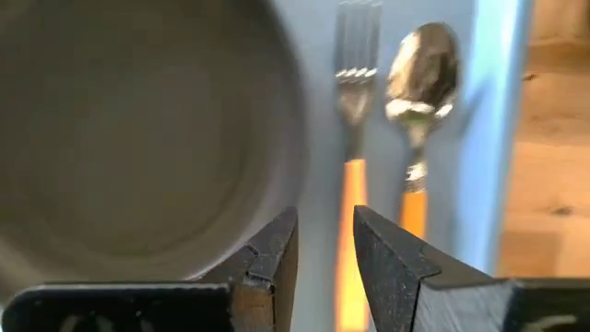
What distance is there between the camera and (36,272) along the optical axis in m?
0.195

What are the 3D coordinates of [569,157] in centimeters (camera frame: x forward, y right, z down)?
(19.0, 17.3, -0.6)

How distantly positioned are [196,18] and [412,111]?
14.3cm

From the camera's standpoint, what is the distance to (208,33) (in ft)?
0.603

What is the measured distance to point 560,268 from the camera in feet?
0.647

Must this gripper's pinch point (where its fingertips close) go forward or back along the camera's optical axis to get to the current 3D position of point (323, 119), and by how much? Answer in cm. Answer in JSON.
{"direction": "forward", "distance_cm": 8.6}

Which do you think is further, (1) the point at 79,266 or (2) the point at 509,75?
(1) the point at 79,266

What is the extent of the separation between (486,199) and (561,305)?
0.163 metres

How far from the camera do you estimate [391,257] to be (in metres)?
0.071

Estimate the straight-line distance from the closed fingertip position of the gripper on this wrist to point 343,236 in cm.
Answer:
9.1

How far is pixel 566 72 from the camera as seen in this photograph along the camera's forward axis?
0.185 meters

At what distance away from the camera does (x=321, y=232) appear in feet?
0.663

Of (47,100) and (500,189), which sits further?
(47,100)

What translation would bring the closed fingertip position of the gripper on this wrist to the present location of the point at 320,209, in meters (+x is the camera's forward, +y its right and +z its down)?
(0.091, 0.003, 0.010)

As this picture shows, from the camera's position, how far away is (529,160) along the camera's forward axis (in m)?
0.191

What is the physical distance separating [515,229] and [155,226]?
0.240 metres

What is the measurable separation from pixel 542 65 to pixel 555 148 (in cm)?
5.3

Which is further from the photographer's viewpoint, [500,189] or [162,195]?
[162,195]

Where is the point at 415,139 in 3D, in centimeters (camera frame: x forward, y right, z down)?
(19.0, 7.3, -1.7)

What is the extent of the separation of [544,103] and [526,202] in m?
0.064

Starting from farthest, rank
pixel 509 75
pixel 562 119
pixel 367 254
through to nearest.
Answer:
pixel 562 119, pixel 509 75, pixel 367 254

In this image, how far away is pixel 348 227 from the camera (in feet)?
0.630

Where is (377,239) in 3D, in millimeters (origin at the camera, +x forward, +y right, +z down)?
(80, 21, 19)

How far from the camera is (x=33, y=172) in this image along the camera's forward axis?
0.654 ft

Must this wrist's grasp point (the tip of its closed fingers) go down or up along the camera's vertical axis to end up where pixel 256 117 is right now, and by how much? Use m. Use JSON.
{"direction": "up", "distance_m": 0.049}

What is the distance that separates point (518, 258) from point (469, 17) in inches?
6.32

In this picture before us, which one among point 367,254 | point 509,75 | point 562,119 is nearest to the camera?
point 367,254
